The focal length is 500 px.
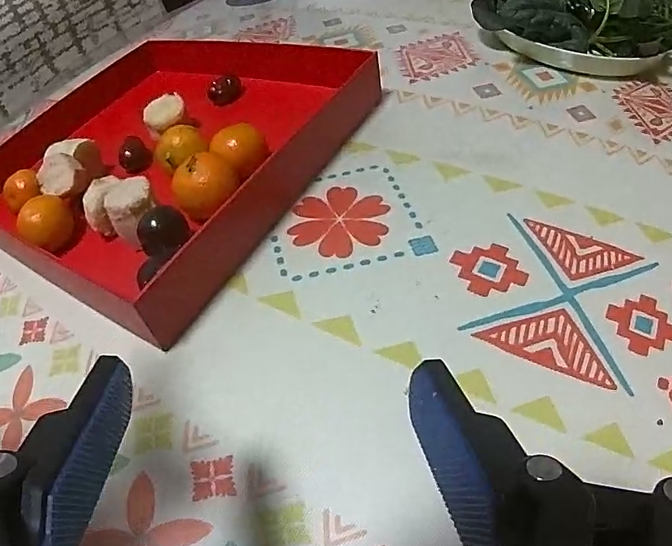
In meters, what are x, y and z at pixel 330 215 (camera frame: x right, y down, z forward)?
(-0.003, -0.030, 0.263)

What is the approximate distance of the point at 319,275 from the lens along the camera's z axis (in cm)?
23.6

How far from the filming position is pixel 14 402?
0.656ft

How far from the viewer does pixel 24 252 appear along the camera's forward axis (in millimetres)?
241

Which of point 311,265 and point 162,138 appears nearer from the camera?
point 311,265

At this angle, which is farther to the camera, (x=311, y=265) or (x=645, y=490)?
(x=311, y=265)

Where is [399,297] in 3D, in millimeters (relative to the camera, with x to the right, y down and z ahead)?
(28, 11, 222)

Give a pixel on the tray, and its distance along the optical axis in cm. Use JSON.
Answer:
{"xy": [325, 127], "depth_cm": 28.1}

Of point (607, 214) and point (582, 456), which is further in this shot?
point (607, 214)

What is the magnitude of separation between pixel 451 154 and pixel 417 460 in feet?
0.601

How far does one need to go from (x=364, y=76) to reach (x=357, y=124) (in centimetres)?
3.2

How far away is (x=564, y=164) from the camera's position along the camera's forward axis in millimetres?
270

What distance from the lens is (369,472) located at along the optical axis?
0.170m

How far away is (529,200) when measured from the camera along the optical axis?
0.831 feet

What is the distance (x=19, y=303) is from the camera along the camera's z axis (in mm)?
245

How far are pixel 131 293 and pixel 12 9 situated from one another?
0.605m

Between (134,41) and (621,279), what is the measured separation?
555 mm

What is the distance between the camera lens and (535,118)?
0.998 feet
